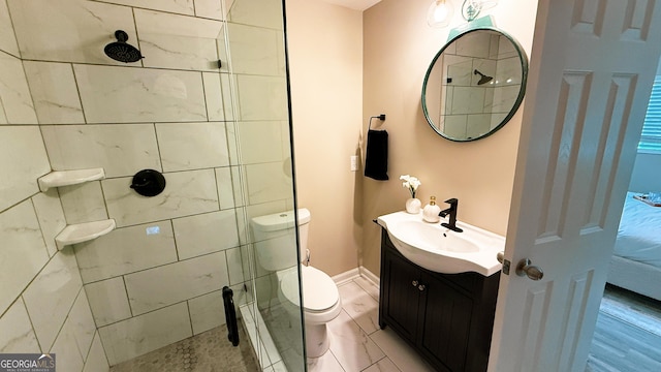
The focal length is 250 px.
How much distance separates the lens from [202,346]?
1586 mm

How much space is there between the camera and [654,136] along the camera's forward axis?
3.35m

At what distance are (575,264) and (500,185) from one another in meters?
0.46

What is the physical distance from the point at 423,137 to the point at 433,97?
0.26m

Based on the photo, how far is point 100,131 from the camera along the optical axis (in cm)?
127

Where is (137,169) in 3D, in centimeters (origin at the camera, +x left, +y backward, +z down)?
(106, -137, -9)

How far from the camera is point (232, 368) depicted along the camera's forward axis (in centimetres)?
144

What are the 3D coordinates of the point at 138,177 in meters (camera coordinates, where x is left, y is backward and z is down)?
(1.05, -1.37, -0.05)

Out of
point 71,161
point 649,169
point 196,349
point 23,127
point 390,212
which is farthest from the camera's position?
point 649,169

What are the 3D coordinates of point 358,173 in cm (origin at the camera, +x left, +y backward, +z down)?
(-26, -228, -12)

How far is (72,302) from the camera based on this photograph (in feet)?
3.90

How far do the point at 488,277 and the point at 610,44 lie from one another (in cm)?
96

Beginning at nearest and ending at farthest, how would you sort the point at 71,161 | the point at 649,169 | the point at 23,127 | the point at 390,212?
1. the point at 23,127
2. the point at 71,161
3. the point at 390,212
4. the point at 649,169

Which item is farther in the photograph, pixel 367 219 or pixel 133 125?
pixel 367 219

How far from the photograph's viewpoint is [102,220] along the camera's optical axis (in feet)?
4.39

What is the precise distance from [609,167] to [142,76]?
2141 millimetres

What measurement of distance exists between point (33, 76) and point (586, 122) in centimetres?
223

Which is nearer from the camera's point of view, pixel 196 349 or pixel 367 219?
pixel 196 349

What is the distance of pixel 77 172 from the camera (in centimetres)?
123

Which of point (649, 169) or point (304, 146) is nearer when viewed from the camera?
point (304, 146)

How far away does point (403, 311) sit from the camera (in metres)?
1.62

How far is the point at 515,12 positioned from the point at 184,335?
2.60 m

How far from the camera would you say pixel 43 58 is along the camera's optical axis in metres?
1.12
